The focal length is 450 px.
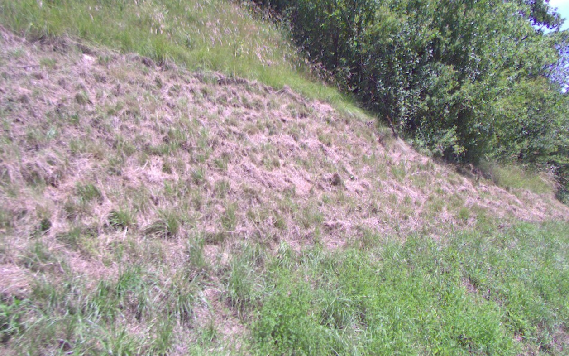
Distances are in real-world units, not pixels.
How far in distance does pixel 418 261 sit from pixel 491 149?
8.45 m

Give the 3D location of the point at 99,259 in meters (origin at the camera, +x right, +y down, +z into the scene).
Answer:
(-1.24, 0.53, 2.95)

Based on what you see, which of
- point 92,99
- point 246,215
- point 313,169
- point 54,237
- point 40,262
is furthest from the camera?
point 313,169

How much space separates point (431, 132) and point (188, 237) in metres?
7.12

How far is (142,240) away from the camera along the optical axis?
327cm

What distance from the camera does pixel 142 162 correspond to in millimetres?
4213

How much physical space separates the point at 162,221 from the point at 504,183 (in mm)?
9064

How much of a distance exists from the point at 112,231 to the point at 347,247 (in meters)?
2.17

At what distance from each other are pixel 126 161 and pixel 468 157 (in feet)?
27.8

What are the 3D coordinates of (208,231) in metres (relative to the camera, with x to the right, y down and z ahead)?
(-0.62, 0.43, 3.65)

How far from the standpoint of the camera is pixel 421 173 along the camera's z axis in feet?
25.2

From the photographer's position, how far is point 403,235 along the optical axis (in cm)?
512

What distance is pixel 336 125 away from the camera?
7957 mm

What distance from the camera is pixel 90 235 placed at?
316 cm

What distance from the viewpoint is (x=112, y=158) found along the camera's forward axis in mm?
3955

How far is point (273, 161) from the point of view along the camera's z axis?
5.43 metres

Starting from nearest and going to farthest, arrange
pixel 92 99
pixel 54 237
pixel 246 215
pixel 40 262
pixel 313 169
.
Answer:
pixel 40 262
pixel 54 237
pixel 246 215
pixel 92 99
pixel 313 169

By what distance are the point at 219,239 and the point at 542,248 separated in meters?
5.18

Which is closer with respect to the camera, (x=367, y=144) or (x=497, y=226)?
(x=497, y=226)

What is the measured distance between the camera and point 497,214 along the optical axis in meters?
7.38

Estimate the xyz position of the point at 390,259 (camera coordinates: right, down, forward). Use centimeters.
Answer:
(105, 77, 444)

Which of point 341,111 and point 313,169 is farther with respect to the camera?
point 341,111

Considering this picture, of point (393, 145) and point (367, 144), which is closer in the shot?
point (367, 144)
